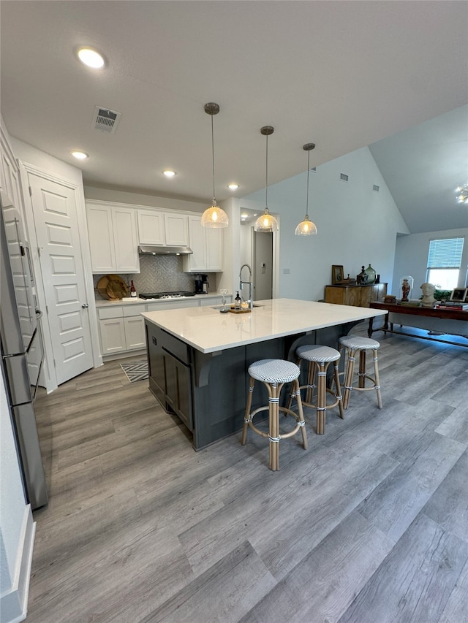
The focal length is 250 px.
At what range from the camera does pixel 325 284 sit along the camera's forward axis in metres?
6.09

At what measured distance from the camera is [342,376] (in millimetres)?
3002

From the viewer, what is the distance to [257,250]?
645 centimetres

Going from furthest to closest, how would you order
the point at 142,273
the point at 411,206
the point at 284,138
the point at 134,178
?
the point at 411,206 → the point at 142,273 → the point at 134,178 → the point at 284,138

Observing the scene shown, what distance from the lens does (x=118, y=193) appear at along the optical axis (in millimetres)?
3877

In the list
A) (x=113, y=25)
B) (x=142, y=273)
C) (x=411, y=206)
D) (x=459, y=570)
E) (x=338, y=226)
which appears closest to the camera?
(x=459, y=570)

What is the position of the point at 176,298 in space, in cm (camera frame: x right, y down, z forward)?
(-94, -22, 404)

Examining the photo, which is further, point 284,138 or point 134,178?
point 134,178

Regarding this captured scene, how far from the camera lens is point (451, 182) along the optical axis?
6.11 metres

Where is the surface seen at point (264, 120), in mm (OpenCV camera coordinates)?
(268, -1684, 2176)

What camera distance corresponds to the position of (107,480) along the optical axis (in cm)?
161

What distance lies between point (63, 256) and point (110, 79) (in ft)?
6.48

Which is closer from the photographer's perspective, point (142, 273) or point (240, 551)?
point (240, 551)

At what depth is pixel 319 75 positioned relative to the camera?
5.52ft

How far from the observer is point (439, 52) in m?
1.52

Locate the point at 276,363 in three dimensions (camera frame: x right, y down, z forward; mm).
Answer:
(313, 387, 1836)

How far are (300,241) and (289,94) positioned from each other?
12.1 feet

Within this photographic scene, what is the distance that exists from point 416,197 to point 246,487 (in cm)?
868

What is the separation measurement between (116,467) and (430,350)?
15.4 feet

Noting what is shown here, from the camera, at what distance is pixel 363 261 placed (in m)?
6.97

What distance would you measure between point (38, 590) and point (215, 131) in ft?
10.6

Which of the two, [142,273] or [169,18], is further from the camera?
[142,273]

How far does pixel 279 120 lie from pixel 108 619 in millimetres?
3254
